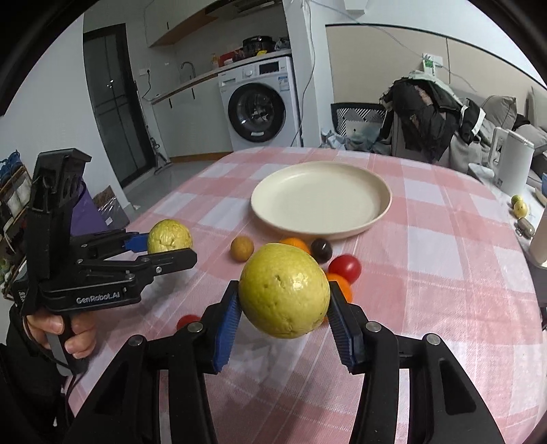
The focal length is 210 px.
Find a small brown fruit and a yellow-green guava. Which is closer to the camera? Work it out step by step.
Small brown fruit: pixel (242, 248), depth ~ 23.4 cm
Yellow-green guava: pixel (284, 290), depth ~ 9.5 cm
Compare the depths: 9.5 < 23.4
Closer to the camera: yellow-green guava
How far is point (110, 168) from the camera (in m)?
1.219
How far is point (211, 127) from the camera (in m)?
1.883
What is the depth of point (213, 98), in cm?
163.8
